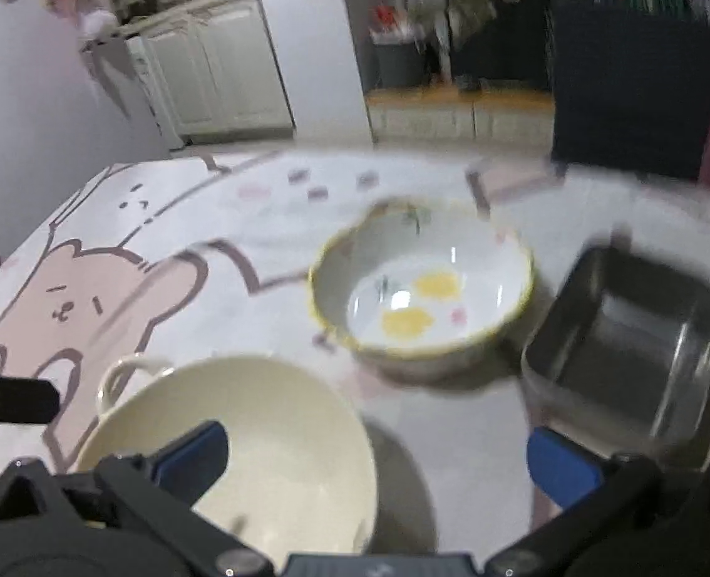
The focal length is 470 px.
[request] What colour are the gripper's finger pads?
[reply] Dark blue
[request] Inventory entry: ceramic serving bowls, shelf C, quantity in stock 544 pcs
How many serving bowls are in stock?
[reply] There are 544 pcs of ceramic serving bowls in stock.
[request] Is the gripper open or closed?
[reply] It is open
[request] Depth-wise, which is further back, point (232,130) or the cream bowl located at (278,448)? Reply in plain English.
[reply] When point (232,130) and the cream bowl located at (278,448) are compared by camera distance, the farther is point (232,130).
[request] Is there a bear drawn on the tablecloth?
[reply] Yes, a cartoon bear is drawn on the tablecloth.
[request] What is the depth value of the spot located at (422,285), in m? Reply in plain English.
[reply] The spot located at (422,285) lies at roughly 0.351 m from the camera.
